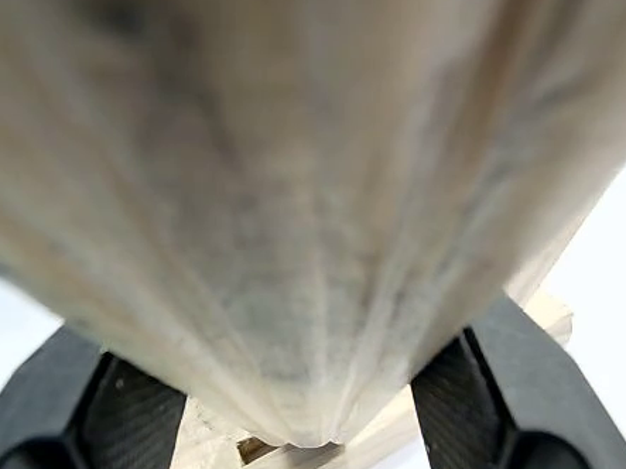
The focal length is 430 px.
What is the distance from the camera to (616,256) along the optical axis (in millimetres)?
320

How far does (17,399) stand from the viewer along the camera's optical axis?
58 millimetres

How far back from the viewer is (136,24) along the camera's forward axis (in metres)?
0.031

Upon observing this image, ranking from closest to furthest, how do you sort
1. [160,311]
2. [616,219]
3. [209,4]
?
1. [209,4]
2. [160,311]
3. [616,219]

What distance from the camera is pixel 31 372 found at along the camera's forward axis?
61 millimetres

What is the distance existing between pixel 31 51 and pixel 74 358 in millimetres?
47

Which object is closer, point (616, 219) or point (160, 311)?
point (160, 311)

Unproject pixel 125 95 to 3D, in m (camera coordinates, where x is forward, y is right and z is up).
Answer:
(0.034, -0.016, 0.012)

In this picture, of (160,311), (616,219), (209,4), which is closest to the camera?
(209,4)

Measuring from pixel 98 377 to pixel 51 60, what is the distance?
0.045 m

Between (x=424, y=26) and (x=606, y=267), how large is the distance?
344mm

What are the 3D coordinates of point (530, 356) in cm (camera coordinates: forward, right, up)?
(6.3, 3.0, -1.7)

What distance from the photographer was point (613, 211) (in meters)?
0.358

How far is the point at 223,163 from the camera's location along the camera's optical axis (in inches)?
1.49

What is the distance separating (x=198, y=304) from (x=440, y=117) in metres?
0.035

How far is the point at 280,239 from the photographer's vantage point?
0.044 metres

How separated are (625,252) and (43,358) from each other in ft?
1.209

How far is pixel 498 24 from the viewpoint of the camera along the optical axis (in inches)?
1.31

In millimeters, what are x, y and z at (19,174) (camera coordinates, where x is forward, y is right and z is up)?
(36, -26, 5)

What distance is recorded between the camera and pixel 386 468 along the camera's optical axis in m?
0.223

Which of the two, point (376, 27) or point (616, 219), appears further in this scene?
point (616, 219)

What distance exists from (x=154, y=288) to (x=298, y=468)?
18.4 cm

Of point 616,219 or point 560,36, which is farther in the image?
point 616,219
